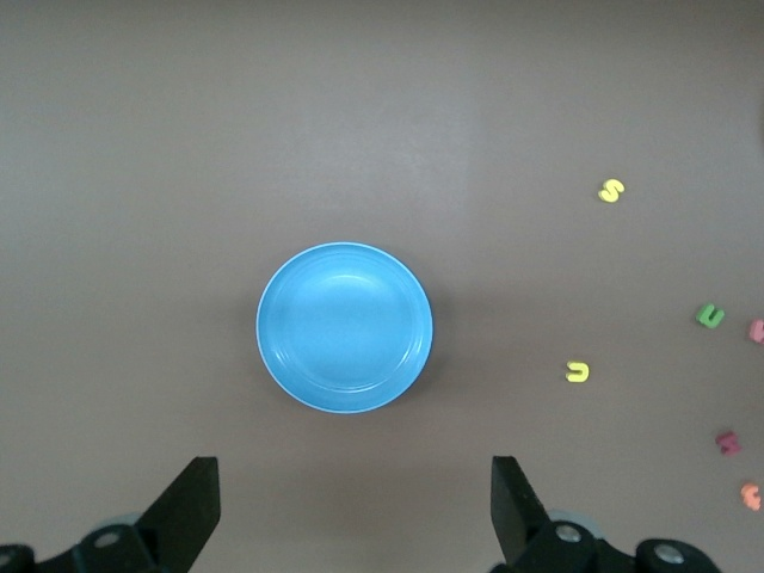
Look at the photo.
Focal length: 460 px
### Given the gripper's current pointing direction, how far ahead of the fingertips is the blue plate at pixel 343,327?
approximately 0.376 m

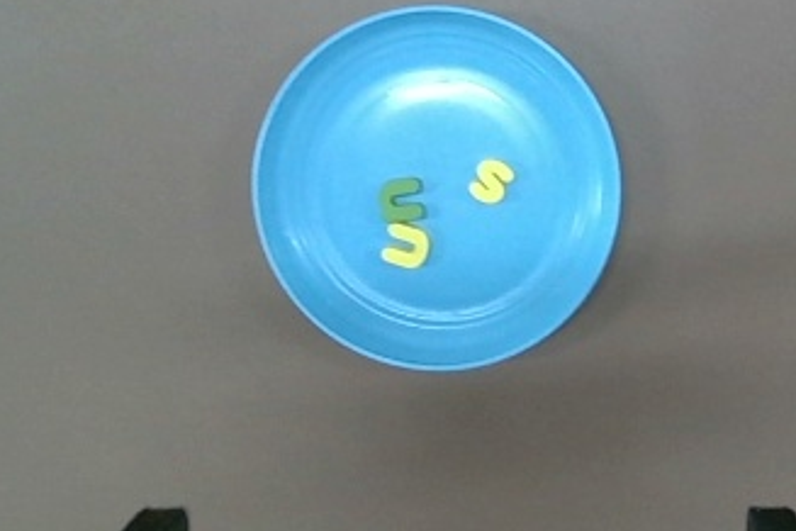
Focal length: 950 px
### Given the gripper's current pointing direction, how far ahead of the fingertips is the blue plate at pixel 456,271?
approximately 0.364 m

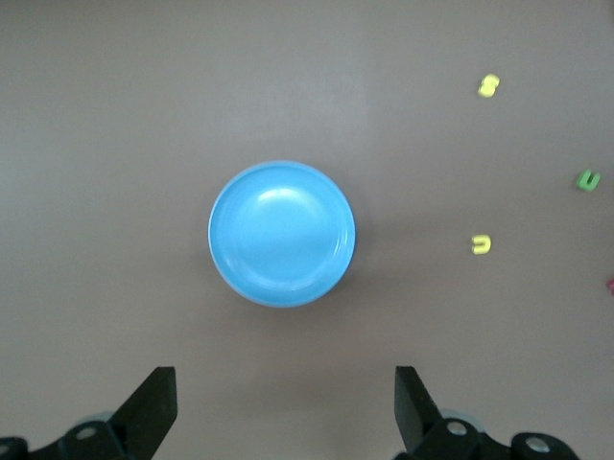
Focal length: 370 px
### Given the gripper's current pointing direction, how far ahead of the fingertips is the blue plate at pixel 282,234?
approximately 0.362 m

